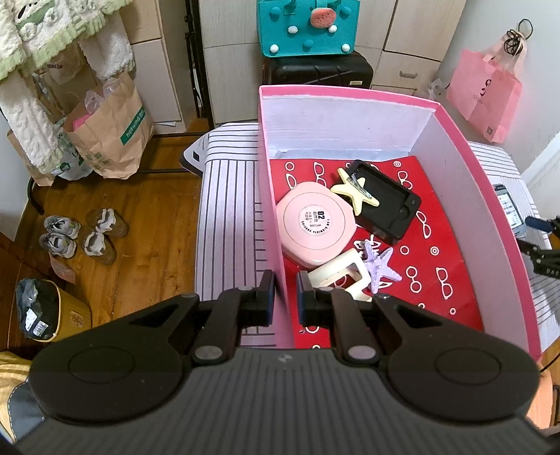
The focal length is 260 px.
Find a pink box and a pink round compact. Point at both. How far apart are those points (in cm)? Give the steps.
Pink box: at (350, 116), depth ~ 25.7 cm
Pink round compact: at (315, 226), depth ~ 23.4 cm
Difference across the image ~ 12.3 cm
Depth difference = 25.7 - 23.4 = 2.3 cm
Distance = sqrt(difference across the image**2 + depth difference**2) = sqrt(12.3**2 + 2.3**2) = 12.5 cm
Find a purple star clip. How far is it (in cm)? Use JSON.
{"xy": [380, 268], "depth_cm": 23.0}
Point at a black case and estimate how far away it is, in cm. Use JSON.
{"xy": [389, 207], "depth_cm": 25.7}
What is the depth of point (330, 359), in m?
0.058
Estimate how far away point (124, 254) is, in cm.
90.7
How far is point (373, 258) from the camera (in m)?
0.239
